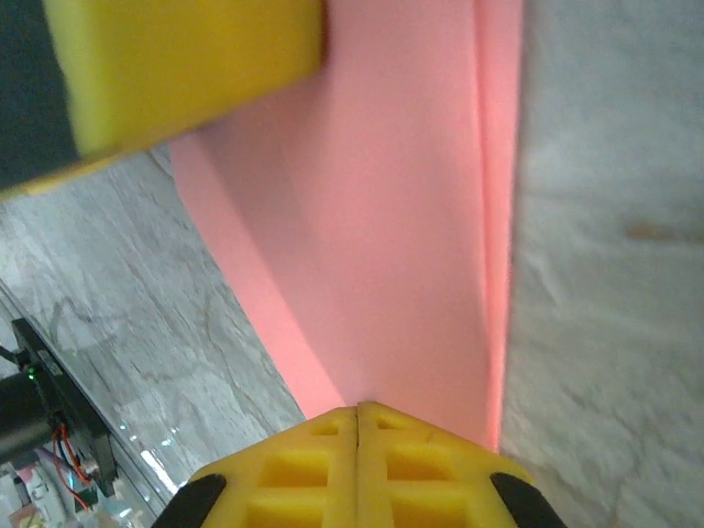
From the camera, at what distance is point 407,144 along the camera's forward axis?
0.225 ft

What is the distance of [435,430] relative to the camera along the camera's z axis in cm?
7.7

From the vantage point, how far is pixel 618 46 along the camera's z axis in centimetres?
4.7

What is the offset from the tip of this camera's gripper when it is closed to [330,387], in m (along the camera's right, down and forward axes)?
(-0.006, -0.006, 0.008)

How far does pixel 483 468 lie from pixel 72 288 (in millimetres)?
255

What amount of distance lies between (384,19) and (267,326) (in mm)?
77

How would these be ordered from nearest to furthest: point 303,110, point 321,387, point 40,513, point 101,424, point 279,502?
point 279,502
point 303,110
point 321,387
point 101,424
point 40,513

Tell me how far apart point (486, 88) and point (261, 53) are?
0.033 meters

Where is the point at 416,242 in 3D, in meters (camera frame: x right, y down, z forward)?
(0.011, -0.004, 0.073)

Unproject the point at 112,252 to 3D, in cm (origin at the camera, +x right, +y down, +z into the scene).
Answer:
(-10.1, -0.5, 17.9)

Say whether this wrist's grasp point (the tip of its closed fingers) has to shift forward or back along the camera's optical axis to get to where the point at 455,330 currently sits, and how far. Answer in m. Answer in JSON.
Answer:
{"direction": "back", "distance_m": 0.021}

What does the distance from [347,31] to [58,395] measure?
370 millimetres

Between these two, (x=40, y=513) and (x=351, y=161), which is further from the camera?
(x=40, y=513)

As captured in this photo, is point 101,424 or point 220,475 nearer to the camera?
point 220,475

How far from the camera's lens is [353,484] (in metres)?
0.061

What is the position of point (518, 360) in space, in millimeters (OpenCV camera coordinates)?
(25, 15, 66)

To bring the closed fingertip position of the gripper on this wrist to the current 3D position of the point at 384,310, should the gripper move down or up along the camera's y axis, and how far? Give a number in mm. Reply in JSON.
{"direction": "up", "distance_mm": 27}

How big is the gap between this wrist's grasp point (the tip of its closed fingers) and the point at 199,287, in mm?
69

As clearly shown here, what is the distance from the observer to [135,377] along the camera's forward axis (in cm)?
20.8

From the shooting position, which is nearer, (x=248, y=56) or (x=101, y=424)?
(x=248, y=56)

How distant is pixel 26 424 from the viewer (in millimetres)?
321

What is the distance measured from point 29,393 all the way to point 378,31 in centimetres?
38.9

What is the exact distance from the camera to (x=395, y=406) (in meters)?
0.087

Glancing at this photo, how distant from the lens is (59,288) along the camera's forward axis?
0.266 meters

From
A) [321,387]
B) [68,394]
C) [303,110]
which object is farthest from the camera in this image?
[68,394]

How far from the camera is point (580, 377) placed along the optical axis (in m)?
0.060

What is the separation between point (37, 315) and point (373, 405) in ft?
1.218
